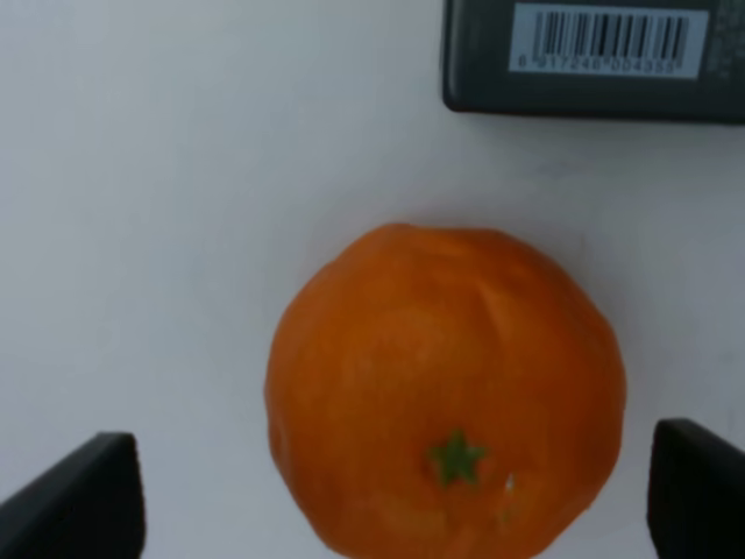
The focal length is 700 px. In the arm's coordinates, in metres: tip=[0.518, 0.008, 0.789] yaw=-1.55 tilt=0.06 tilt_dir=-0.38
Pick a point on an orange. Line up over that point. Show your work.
Orange: at (442, 386)
Where the gripper would land: (396, 432)
Gap right in the image ≈ 0.009 m
Gap up in the image ≈ 0.008 m
Image right, in the arm's axes = (cos(yaw), sin(yaw)) = (cos(-1.55), sin(-1.55)) = (0.021, -1.000)
Image up, in the arm's axes = (-sin(yaw), cos(yaw)) = (1.000, 0.021)
Move = gap right × image right + gap up × image up = 0.009 × (0.021, -1.000) + 0.008 × (1.000, 0.021) = (0.008, -0.009) m
New position = tip + move = (0.518, 0.008) + (0.008, -0.009) = (0.526, -0.001) m
Length of the move = √(0.008² + (-0.009)²) = 0.012 m
Lined up to begin with (within 0.02 m)? 0.012 < 0.02, so yes
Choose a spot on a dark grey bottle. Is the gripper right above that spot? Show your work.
Dark grey bottle: at (582, 59)
Where the gripper would land: (396, 432)
Gap right in the image ≈ 0.039 m
Gap up in the image ≈ 0.064 m
Image right, in the arm's axes = (cos(yaw), sin(yaw)) = (cos(-1.55), sin(-1.55)) = (0.021, -1.000)
Image up, in the arm's axes = (-sin(yaw), cos(yaw)) = (1.000, 0.021)
Move = gap right × image right + gap up × image up = 0.039 × (0.021, -1.000) + 0.064 × (1.000, 0.021) = (0.065, -0.038) m
New position = tip + move = (0.518, 0.008) + (0.065, -0.038) = (0.583, -0.030) m
Length of the move = √(0.065² + (-0.038)²) = 0.075 m
Lined up (within 0.02 m)? 0.075 ≥ 0.02, so no
